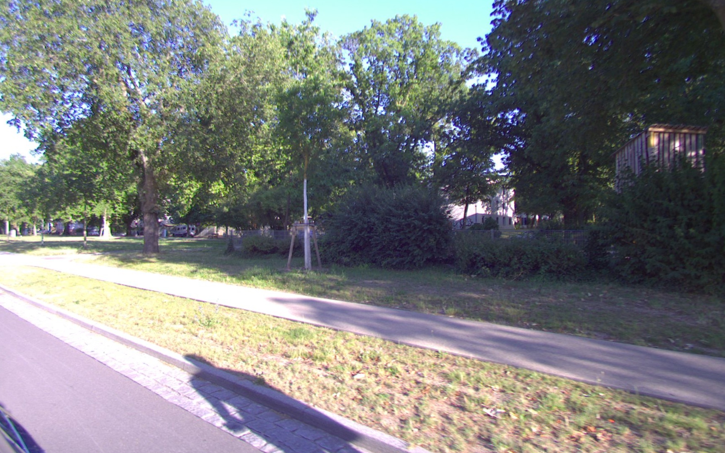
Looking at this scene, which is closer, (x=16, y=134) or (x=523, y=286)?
(x=523, y=286)

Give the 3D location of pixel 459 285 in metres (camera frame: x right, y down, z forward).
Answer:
(2.01, 1.18, 8.71)

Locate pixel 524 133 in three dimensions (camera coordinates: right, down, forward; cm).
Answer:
(1161, -649, 3039)

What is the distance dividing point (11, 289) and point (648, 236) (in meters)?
15.2

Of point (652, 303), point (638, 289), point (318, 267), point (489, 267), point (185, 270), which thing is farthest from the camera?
point (185, 270)

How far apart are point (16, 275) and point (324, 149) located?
11.9 metres

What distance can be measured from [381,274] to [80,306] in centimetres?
669

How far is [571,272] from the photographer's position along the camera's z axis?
9.13 metres

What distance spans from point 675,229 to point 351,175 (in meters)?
12.7

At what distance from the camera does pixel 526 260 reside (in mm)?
9409

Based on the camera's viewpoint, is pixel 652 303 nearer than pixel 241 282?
Yes

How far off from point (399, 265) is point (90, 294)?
7744 mm

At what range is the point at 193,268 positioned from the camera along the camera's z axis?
13.7 m

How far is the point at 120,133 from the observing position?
18.3 metres

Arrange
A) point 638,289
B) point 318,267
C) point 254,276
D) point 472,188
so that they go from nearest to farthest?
1. point 638,289
2. point 254,276
3. point 318,267
4. point 472,188

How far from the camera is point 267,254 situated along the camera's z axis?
1626 cm

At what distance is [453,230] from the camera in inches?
463

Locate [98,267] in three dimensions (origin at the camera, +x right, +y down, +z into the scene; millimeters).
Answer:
(-10574, 1604, 16315)

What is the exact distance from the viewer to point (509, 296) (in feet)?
24.7

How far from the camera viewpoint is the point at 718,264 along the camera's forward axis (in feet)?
24.2

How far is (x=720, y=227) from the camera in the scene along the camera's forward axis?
714 centimetres

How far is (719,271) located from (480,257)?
4166 mm
